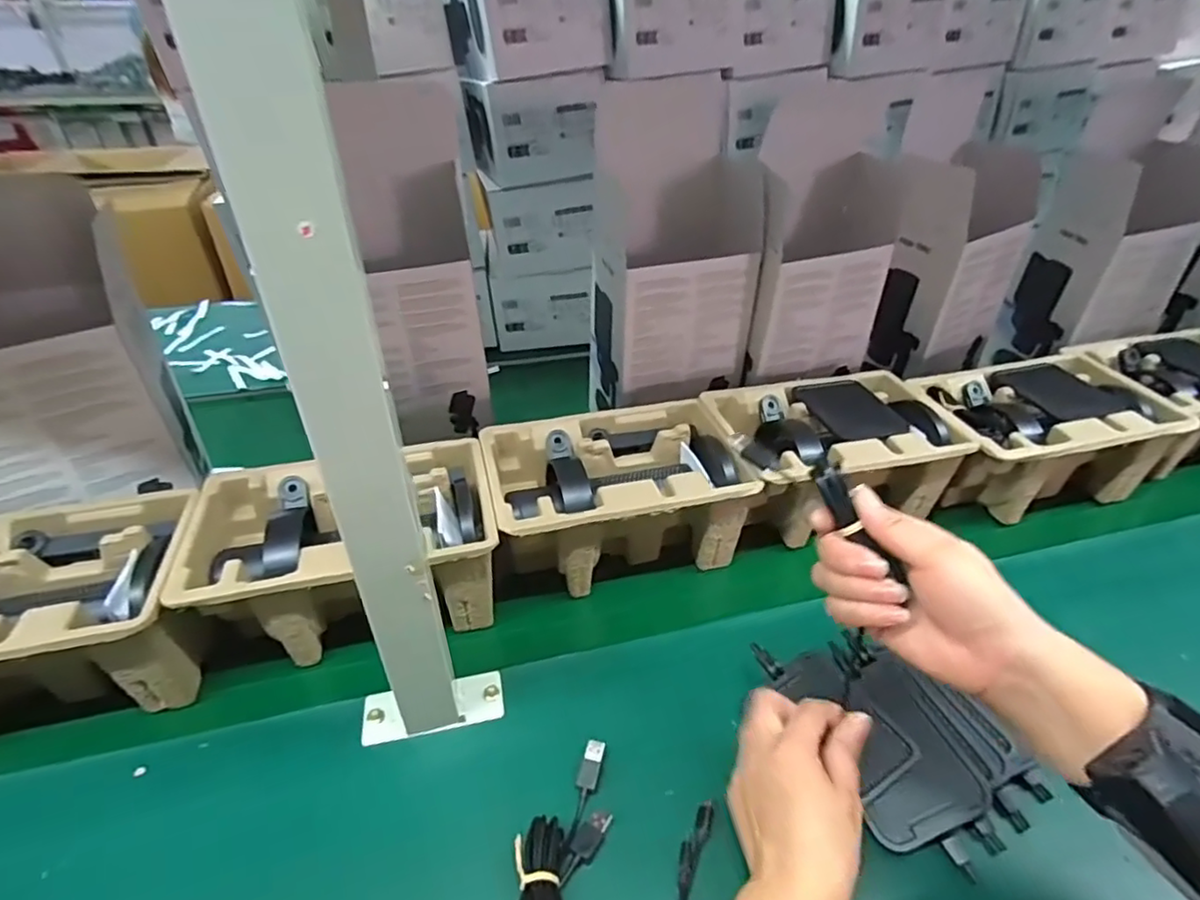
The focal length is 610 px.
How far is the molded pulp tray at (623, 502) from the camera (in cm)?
57.6
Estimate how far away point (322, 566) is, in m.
0.463
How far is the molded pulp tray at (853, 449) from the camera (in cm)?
61.5
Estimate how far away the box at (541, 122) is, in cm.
78.6
